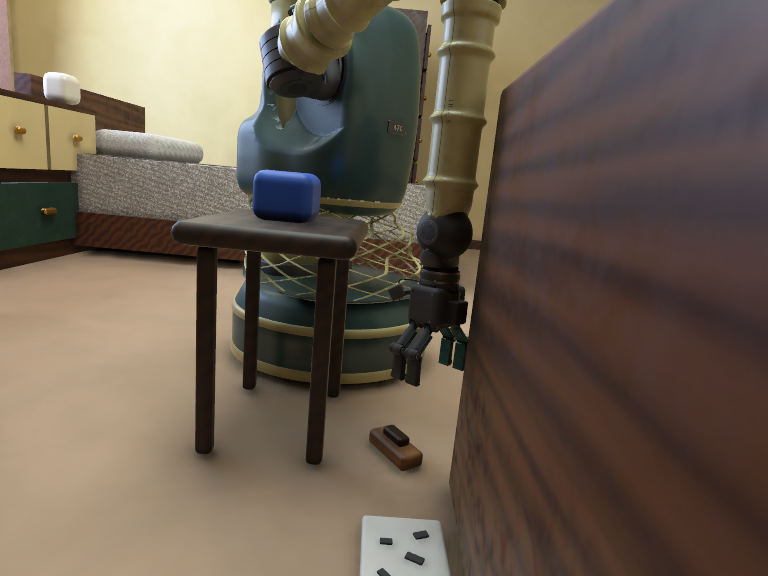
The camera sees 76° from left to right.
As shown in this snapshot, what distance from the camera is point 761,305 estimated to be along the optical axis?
183 millimetres

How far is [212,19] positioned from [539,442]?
443.0 centimetres

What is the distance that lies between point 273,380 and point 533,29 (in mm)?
3780

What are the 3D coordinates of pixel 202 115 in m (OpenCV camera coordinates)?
(-1.505, -1.431, 4.065)

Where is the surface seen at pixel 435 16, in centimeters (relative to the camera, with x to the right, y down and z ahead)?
(40.6, -214.2, 386.6)

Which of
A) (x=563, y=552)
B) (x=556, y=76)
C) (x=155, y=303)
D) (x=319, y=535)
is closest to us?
(x=563, y=552)

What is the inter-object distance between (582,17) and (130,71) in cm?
364.9

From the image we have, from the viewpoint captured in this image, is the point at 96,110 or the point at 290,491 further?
the point at 96,110

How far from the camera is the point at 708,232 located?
0.712 feet

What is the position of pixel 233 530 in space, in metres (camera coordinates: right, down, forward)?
(-0.217, 0.350, 0.706)

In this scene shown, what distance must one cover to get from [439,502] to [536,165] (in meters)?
0.58

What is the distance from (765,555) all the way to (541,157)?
38.0 cm

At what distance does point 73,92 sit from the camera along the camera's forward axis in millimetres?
2363

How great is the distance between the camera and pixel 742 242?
195mm

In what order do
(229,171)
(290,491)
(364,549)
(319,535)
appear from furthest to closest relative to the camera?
(229,171) → (290,491) → (319,535) → (364,549)

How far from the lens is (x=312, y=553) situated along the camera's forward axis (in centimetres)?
67.7

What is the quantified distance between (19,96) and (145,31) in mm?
2286

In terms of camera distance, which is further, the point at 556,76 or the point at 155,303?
the point at 155,303

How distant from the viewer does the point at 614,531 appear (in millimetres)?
274

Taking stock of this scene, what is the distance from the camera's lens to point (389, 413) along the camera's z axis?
3.627 feet

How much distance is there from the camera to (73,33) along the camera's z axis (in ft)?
12.97

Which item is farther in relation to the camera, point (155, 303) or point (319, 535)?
point (155, 303)

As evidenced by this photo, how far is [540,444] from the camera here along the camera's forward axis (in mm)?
406
